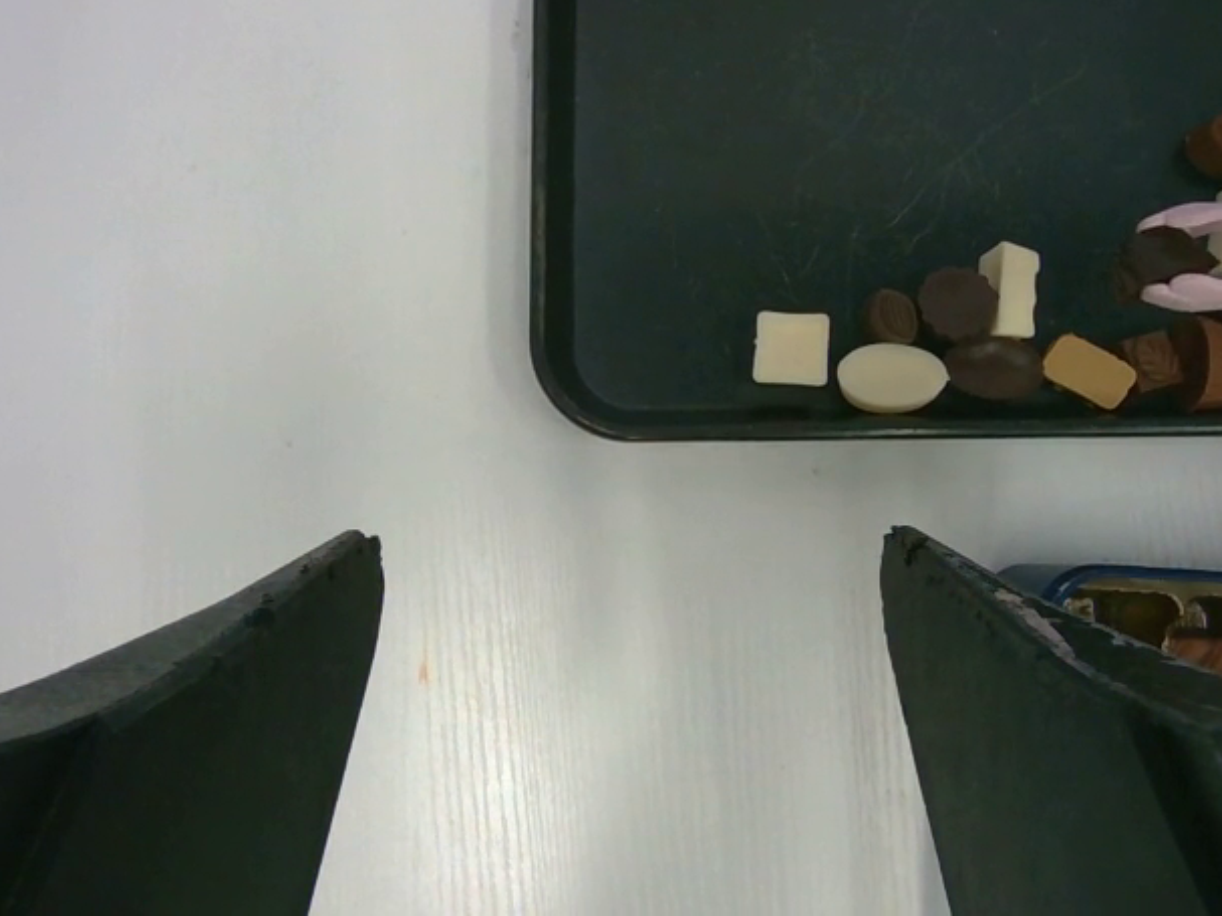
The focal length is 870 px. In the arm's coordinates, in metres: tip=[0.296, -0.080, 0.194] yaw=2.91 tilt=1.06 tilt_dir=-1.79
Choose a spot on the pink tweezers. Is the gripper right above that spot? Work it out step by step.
Pink tweezers: at (1198, 292)
Spot straight below the gripper: (642, 571)
Offset right in the picture ~ 0.215 m
Offset up in the picture ~ 0.104 m
Picture right, in the arm's axes = (cos(yaw), sin(yaw)) = (cos(2.91), sin(2.91)) = (-0.973, 0.230)
Picture up, in the arm's axes = (-sin(yaw), cos(yaw)) = (-0.230, -0.973)
Move = offset right * picture right + offset up * picture up = 0.215 * (-0.973, 0.230) + 0.104 * (-0.230, -0.973) = (-0.233, -0.052) m
Goal = tip + move = (0.296, -0.080) + (-0.233, -0.052) = (0.063, -0.132) m
Length of the move = sqrt((-0.233)**2 + (-0.052)**2) = 0.239 m
Lined up (within 0.02 m)? 0.239 >= 0.02, so no
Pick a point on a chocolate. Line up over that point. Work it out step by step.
Chocolate: at (991, 363)
Spot straight below the gripper: (642, 571)
Offset right in the picture ~ 0.130 m
Offset up in the picture ~ 0.075 m
Picture right, in the arm's axes = (cos(yaw), sin(yaw)) = (cos(2.91), sin(2.91)) = (-0.973, 0.230)
Picture up, in the arm's axes = (-sin(yaw), cos(yaw)) = (-0.230, -0.973)
Move = offset right * picture right + offset up * picture up = 0.130 * (-0.973, 0.230) + 0.075 * (-0.230, -0.973) = (-0.144, -0.043) m
Goal = tip + move = (0.296, -0.080) + (-0.144, -0.043) = (0.152, -0.123) m
Length of the move = sqrt((-0.144)**2 + (-0.043)**2) = 0.150 m
Lined up before the move (within 0.02 m)? 0.150 >= 0.02, so no
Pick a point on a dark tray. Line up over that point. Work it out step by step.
Dark tray: at (830, 115)
Spot straight below the gripper: (642, 571)
Offset right in the picture ~ 0.079 m
Offset up in the picture ~ 0.184 m
Picture right, in the arm's axes = (cos(yaw), sin(yaw)) = (cos(2.91), sin(2.91)) = (-0.973, 0.230)
Picture up, in the arm's axes = (-sin(yaw), cos(yaw)) = (-0.230, -0.973)
Move = offset right * picture right + offset up * picture up = 0.079 * (-0.973, 0.230) + 0.184 * (-0.230, -0.973) = (-0.119, -0.161) m
Goal = tip + move = (0.296, -0.080) + (-0.119, -0.161) = (0.177, -0.241) m
Length of the move = sqrt((-0.119)**2 + (-0.161)**2) = 0.200 m
Lined up before the move (within 0.02 m)? 0.200 >= 0.02, so no
